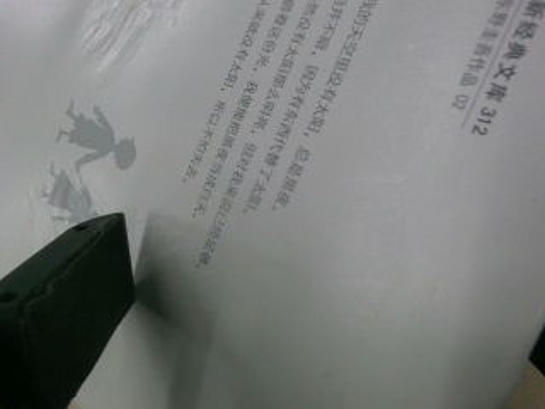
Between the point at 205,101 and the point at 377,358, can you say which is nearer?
the point at 377,358

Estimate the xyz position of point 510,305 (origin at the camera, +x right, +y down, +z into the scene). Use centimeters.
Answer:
(3.9, 1.7, 6.1)

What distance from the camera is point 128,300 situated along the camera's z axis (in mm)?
89

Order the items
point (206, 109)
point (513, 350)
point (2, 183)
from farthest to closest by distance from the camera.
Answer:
point (2, 183) > point (206, 109) > point (513, 350)

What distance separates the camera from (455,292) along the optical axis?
0.063m

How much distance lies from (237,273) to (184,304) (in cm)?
1.6

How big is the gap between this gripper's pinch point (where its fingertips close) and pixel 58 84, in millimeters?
88

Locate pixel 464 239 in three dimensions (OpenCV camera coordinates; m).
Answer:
(0.033, 0.006, 0.064)

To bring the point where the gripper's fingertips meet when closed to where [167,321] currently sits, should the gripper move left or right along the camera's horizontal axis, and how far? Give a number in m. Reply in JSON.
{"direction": "left", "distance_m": 0.033}

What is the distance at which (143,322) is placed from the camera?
3.56 inches

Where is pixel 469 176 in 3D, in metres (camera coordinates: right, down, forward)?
(0.039, -0.006, 0.073)

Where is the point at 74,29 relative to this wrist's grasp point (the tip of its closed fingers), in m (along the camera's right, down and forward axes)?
(-0.072, -0.064, 0.005)

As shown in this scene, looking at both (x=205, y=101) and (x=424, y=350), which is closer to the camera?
(x=424, y=350)

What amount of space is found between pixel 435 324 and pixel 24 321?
2.64 inches

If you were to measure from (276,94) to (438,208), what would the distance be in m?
0.046

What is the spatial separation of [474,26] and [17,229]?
0.137 metres

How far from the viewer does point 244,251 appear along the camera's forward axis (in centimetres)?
7.9

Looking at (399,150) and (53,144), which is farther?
(53,144)

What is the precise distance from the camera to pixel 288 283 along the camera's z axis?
0.276 feet

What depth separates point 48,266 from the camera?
0.066 meters

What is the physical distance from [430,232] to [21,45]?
15.1 cm

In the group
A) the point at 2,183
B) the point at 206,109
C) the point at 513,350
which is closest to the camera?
the point at 513,350

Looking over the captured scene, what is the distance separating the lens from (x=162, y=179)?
91 millimetres

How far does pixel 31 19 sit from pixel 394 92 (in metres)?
0.135

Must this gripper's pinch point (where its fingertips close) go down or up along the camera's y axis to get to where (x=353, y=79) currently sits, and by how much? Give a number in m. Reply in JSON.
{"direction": "up", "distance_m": 0.037}

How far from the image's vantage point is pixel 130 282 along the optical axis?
8.9cm

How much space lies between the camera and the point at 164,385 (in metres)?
0.087
